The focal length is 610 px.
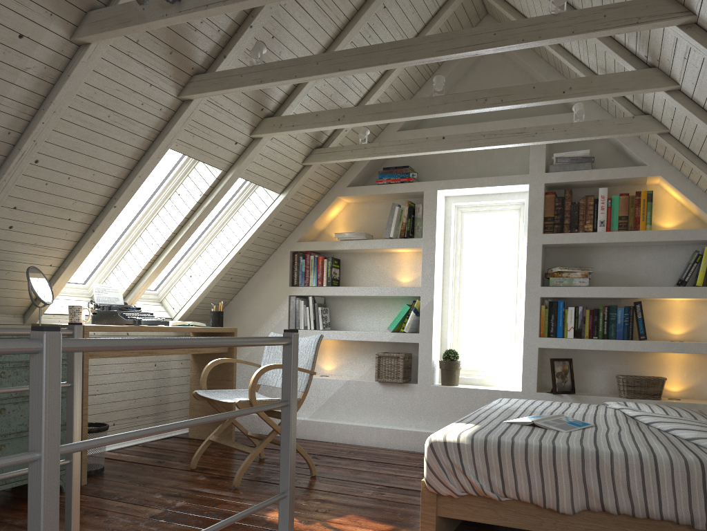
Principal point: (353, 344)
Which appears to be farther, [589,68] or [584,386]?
[584,386]

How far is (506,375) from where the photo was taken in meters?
4.23

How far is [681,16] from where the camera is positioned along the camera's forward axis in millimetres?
1988

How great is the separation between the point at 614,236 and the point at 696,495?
7.16 feet

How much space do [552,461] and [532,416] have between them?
0.58m

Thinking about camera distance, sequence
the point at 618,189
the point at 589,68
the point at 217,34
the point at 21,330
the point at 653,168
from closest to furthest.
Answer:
the point at 21,330
the point at 217,34
the point at 589,68
the point at 653,168
the point at 618,189

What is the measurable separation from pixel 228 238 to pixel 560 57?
2.35m

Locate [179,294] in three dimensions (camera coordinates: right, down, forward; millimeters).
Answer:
(-1259, -363, 4386)

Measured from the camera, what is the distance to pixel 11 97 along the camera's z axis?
2.30m

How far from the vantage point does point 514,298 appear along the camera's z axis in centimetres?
427

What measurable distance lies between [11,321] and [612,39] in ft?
10.7

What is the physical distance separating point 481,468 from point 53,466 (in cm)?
152

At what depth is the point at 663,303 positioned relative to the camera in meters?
3.75

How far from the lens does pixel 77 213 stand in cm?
299

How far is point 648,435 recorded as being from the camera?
7.25 feet

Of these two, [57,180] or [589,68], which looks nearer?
[57,180]

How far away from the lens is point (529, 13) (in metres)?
3.29

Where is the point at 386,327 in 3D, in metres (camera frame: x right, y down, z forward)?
(0.25, -0.13, 4.48)

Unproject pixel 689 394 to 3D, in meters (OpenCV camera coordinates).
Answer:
(2.05, 0.30, 3.70)

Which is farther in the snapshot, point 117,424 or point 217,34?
point 117,424

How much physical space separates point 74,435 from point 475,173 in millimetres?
3200

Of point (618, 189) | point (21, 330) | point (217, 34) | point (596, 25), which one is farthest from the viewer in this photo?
point (618, 189)

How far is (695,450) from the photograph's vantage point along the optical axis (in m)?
2.05
